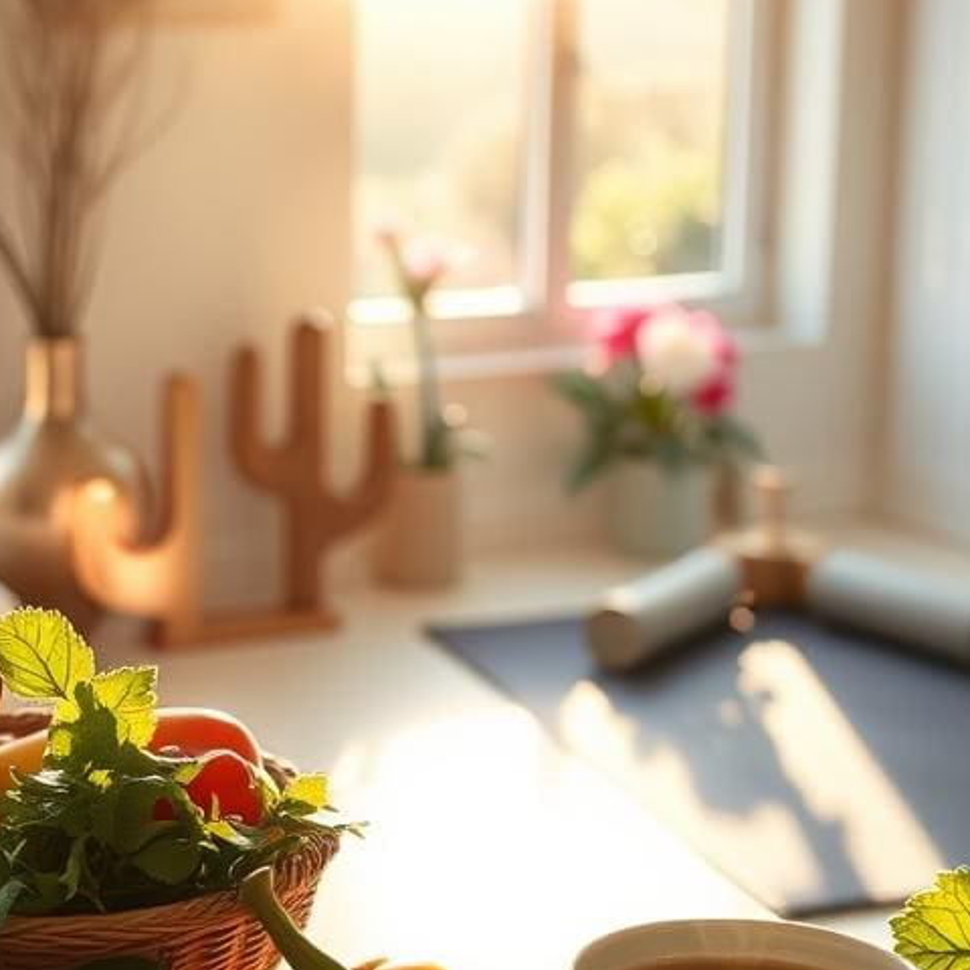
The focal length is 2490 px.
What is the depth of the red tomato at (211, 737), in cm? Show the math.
Endpoints: (152, 733), (257, 745)
Physical span: about 5.0 cm
Apparent span = sqrt((257 - 152)^2 + (745 - 733)^2) = 106 px
Distance = focal length * physical span / apparent span = 2490 * 5.0 / 106 = 117.5 cm
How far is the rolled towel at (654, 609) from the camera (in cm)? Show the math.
Endpoints: (587, 646), (742, 572)
Physical span: about 21.6 cm
Apparent span = sqrt((742 - 587)^2 + (646 - 572)^2) = 172 px
Distance = focal length * physical span / apparent span = 2490 * 21.6 / 172 = 312.7 cm
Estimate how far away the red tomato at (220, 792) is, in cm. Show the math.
Endpoints: (185, 787), (263, 787)
Physical span: about 3.5 cm
Apparent span = 263 - 185 = 78 px
Distance = focal length * physical span / apparent span = 2490 * 3.5 / 78 = 111.7 cm
